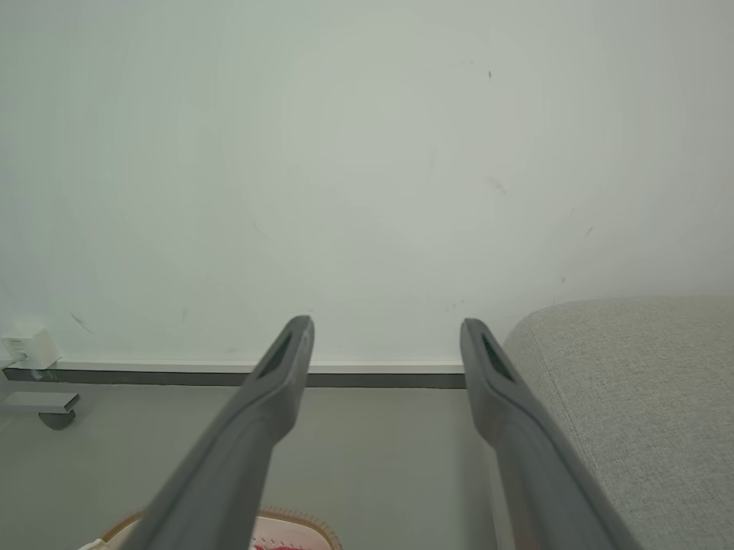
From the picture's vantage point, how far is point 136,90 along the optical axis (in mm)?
636

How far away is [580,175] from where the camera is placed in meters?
0.583

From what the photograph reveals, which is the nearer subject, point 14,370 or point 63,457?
point 63,457

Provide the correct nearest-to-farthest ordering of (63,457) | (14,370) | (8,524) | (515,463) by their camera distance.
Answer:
(515,463) < (8,524) < (63,457) < (14,370)

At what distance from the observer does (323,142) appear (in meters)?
0.626

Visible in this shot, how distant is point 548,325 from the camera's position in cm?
40.8

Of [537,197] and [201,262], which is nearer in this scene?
[537,197]

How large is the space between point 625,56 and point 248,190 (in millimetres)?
616

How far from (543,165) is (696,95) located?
23.0cm

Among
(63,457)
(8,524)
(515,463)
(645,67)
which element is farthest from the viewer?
(63,457)

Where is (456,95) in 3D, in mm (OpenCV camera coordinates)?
(133, -269, 568)

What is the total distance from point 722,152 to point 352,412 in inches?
30.84

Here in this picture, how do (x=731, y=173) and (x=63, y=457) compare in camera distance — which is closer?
(x=731, y=173)

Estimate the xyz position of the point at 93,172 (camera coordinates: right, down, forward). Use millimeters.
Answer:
(-495, -186, 707)

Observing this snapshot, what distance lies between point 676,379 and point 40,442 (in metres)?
1.088

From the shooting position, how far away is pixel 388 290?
2.356 feet

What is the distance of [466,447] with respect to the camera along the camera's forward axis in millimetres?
649

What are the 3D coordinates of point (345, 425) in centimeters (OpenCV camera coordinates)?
(-4.5, 30.2, 73.0)

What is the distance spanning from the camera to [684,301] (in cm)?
37.8

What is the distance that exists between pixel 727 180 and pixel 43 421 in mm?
1409

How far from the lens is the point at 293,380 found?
0.288ft

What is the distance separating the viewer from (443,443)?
661 mm

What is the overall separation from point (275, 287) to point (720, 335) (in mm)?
673
